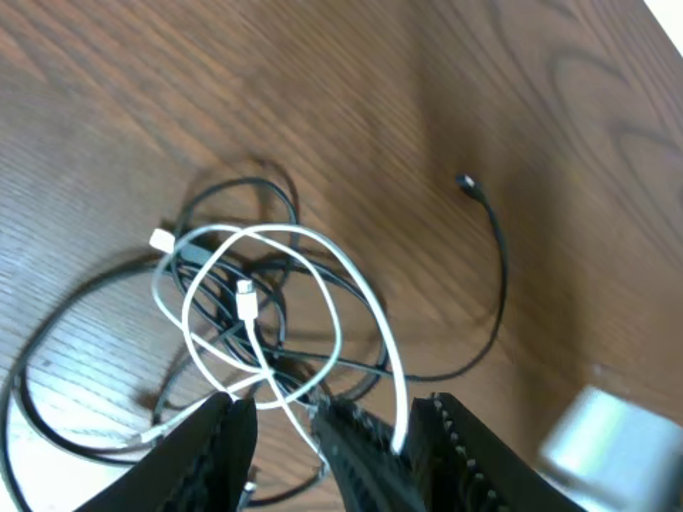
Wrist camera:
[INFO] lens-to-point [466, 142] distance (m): 0.382
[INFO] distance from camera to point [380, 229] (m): 0.367
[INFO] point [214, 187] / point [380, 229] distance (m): 0.132
